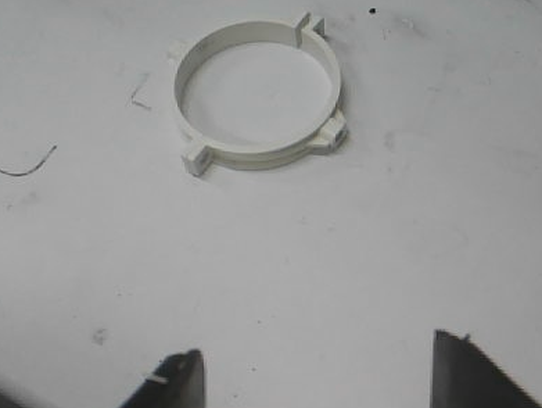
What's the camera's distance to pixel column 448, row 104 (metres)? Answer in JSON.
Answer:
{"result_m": 0.477}
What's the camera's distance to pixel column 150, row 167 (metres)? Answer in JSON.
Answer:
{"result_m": 0.474}
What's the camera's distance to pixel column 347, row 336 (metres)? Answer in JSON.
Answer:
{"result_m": 0.399}
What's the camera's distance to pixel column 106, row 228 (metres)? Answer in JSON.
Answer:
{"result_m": 0.453}
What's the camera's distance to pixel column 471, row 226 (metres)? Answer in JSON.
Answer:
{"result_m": 0.427}
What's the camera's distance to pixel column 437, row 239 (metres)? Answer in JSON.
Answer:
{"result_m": 0.425}
